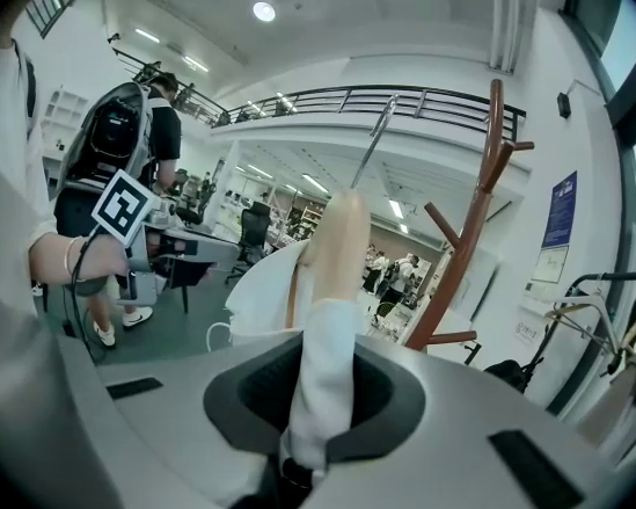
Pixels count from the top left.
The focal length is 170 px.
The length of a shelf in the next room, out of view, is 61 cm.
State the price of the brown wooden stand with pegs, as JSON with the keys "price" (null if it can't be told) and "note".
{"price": null, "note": "The price can't be told from the photo."}
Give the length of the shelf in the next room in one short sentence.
The shelf in the next room is 61 cm long.
which one is more distant the coat rack located at [474, 218] or the surface at [260, 225]
The surface at [260, 225].
How much further from the lens than the surface at [183, 282] is the surface at [245, 124] (m)? No need to be exact.
3.5 m.
How far does the surface at [253, 125] sit from the coat rack located at [474, 218] (m)? No need to be exact.
4.8 m.
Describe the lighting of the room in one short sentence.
The room is brightly lit, with lights on the ceiling.
depth of the surface at [253, 125]
In m, please. No need to be exact.
3.5 m.
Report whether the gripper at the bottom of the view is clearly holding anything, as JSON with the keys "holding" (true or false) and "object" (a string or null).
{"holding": false, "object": null}
